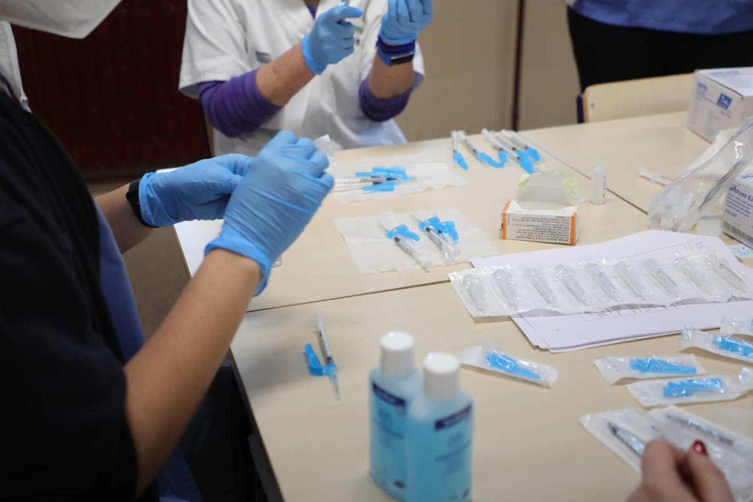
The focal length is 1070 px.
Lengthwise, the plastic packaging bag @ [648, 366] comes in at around 0.12 m.
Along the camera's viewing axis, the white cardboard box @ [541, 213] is 1.56 m out.
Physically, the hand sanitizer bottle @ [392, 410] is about 0.16 m in length.
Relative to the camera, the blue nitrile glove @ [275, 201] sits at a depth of 1.25 m.
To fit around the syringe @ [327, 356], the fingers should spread 0.01 m.
